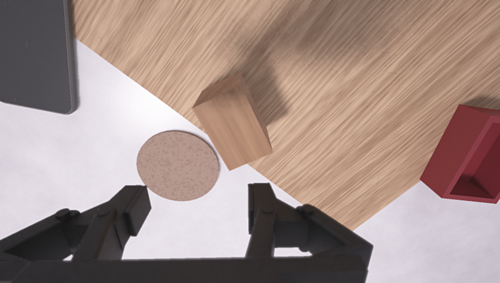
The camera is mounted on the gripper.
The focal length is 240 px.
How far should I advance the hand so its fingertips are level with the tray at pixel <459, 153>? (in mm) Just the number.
124
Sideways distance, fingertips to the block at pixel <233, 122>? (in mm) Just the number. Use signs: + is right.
12
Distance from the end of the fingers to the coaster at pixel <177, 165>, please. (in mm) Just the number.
165
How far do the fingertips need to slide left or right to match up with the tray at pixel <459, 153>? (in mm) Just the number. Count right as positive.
238
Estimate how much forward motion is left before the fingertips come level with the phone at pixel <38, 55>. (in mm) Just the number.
132
